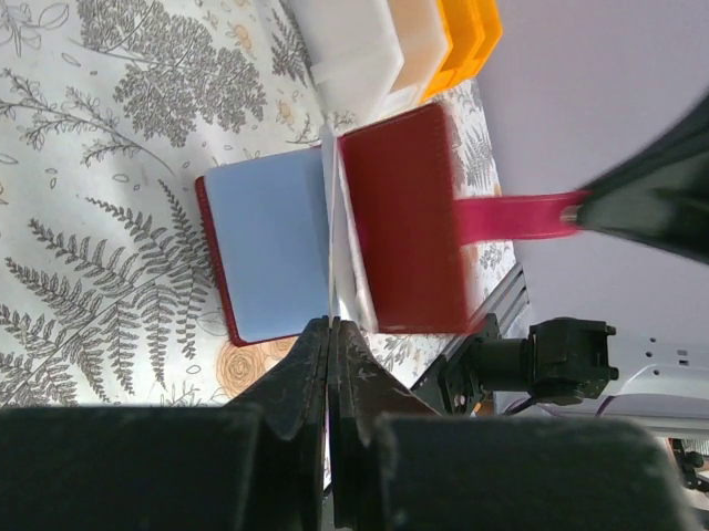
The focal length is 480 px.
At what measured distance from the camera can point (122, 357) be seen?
0.747ft

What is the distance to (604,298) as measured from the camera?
0.797 metres

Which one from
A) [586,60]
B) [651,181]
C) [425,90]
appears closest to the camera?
[651,181]

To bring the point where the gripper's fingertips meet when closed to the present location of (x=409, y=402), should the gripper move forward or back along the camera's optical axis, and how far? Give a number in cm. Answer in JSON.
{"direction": "back", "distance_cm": 6.8}

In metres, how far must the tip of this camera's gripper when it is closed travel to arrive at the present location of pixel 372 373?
0.054

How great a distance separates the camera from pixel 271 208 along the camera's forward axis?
0.249 meters

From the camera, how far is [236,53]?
32.2 centimetres

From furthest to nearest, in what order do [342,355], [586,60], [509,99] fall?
[509,99], [586,60], [342,355]

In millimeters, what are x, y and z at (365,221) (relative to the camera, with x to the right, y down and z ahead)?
(5, -20, 222)

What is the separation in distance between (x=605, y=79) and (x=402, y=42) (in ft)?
1.371

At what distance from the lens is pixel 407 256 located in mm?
218

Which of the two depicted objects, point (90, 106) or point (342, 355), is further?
point (90, 106)

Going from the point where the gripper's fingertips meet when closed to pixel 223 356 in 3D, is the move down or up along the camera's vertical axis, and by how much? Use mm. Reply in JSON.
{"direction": "down", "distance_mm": 34}

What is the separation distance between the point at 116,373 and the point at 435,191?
0.172 metres

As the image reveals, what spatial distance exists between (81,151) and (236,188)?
0.076 m

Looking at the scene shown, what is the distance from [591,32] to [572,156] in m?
0.177

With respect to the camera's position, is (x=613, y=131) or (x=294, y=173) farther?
(x=613, y=131)

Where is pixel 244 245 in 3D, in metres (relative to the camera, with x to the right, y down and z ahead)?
(-0.060, -0.011, 0.258)

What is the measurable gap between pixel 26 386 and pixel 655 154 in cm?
28.6

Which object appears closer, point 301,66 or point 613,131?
point 301,66

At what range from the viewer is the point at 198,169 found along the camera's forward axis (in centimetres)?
28.2

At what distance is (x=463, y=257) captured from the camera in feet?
0.696

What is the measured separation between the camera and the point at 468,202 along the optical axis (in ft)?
0.698

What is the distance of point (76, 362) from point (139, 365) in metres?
0.031

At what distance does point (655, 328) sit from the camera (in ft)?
2.522

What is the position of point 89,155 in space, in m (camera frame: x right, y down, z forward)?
(-0.129, -0.054, 0.227)

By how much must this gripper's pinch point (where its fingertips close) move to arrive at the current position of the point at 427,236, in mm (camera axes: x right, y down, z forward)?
(39, -33, 64)
